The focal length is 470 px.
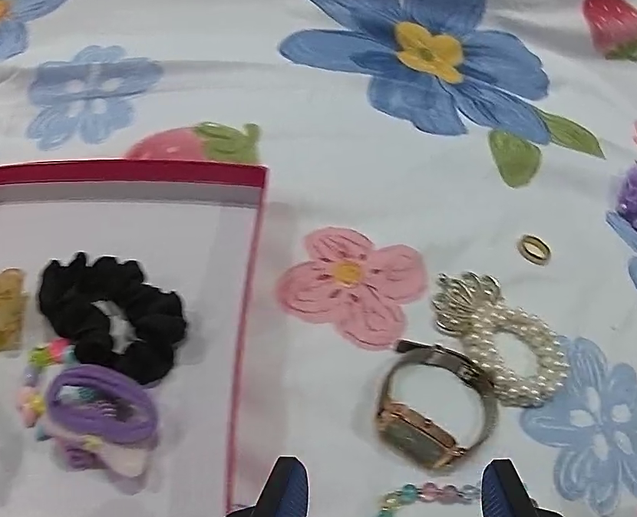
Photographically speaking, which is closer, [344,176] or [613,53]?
[344,176]

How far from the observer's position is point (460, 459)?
0.19 metres

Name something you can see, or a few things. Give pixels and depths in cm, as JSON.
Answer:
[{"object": "red tray", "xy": [173, 269], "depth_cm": 24.8}]

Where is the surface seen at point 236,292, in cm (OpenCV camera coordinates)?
(-4.2, 1.7, 24.2)

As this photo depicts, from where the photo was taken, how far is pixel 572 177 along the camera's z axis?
369 mm

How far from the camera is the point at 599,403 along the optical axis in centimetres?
22.5

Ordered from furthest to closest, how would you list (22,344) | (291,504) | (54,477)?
(22,344), (54,477), (291,504)

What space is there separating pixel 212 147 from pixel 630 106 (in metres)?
0.52

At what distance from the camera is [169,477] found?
17.4 cm

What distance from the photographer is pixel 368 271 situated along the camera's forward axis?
0.26 meters

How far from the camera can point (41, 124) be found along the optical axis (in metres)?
0.32

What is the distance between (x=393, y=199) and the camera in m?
0.30

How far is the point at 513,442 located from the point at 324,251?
0.14 metres

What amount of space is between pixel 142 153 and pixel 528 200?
0.28m

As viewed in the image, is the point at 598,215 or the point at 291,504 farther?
the point at 598,215

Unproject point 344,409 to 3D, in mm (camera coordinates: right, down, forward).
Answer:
(11, 68, 206)

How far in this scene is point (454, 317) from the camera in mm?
250

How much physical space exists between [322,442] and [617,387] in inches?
7.16
